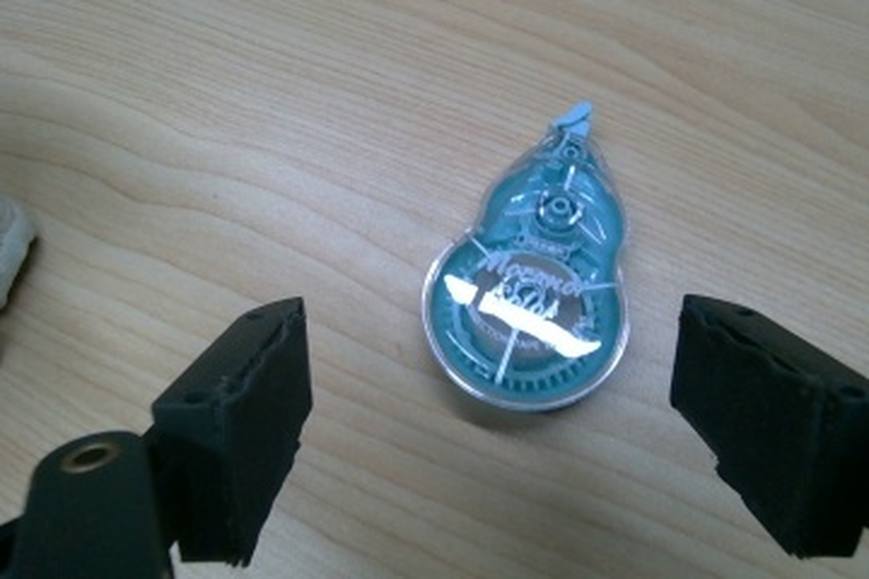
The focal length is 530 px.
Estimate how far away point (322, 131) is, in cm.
17.3
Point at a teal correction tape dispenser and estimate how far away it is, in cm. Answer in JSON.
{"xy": [522, 295], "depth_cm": 13.2}
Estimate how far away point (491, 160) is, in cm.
16.8
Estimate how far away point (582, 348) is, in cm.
13.0
